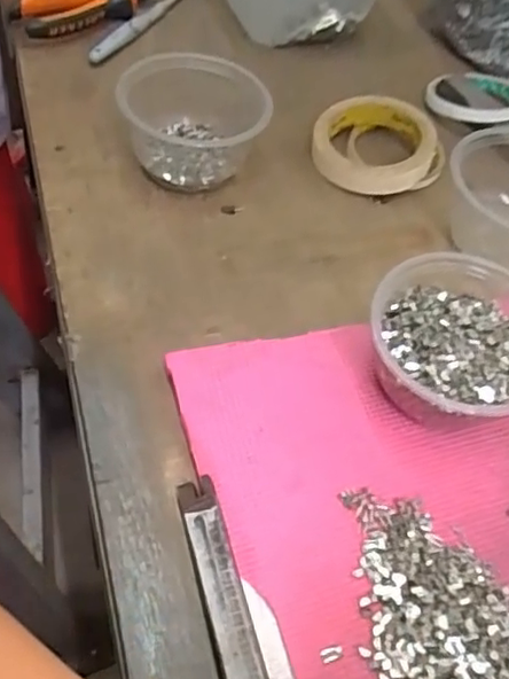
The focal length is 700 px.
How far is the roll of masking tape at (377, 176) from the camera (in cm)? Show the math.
Opposite edges: (311, 150), (444, 151)
Physical size ≈ 11.1 cm
Size in the image = √((444 − 311)² + (151 − 150)²) = 133 px
Distance = focal length × physical size ÷ size in the image = 700 × 11.1 ÷ 133 = 58.4 cm
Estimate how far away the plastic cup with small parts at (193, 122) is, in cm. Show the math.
Opposite edges: (115, 102), (273, 102)
Physical size ≈ 12.5 cm
Size in the image = 273 − 115 = 158 px
Distance = focal length × physical size ÷ size in the image = 700 × 12.5 ÷ 158 = 55.4 cm
